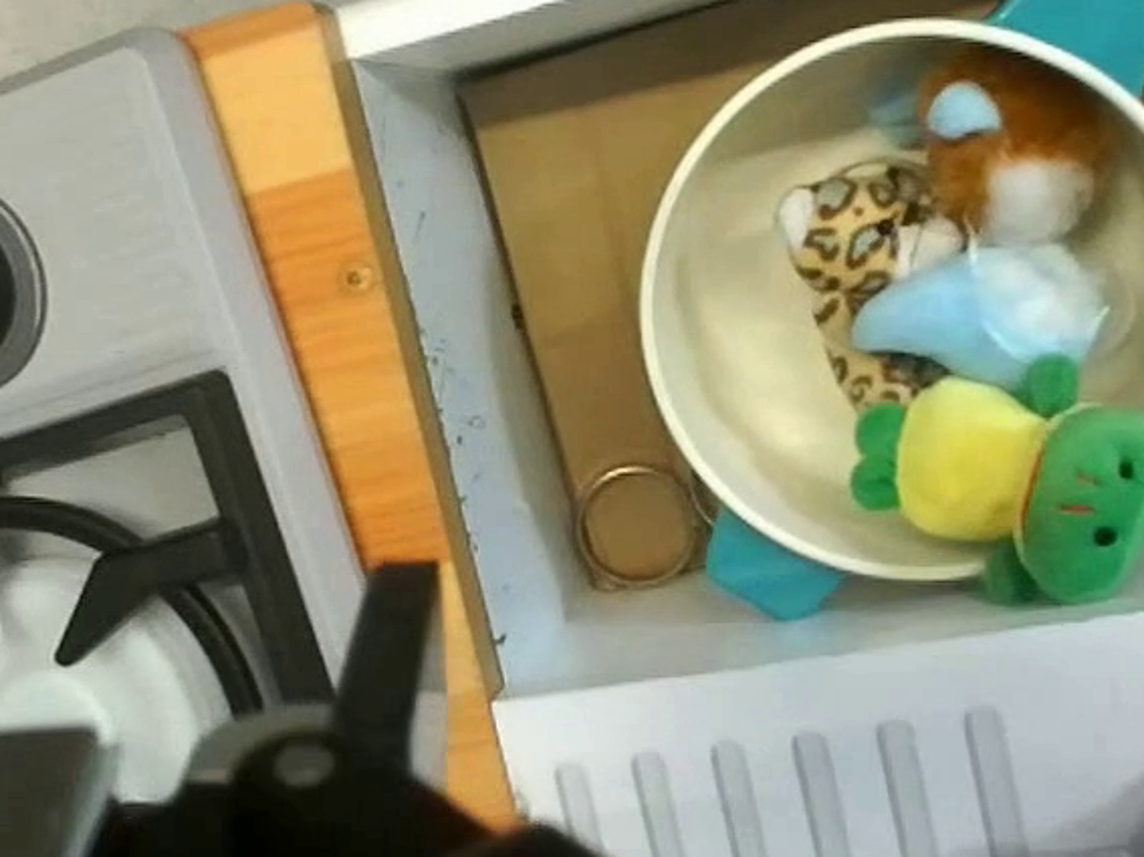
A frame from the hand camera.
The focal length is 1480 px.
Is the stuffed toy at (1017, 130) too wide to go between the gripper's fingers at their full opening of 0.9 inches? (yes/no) Yes.
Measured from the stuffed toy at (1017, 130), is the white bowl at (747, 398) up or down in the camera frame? down
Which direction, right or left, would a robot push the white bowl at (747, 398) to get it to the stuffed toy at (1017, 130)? right
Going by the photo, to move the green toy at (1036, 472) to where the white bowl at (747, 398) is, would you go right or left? left
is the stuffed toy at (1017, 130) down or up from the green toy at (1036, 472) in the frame up
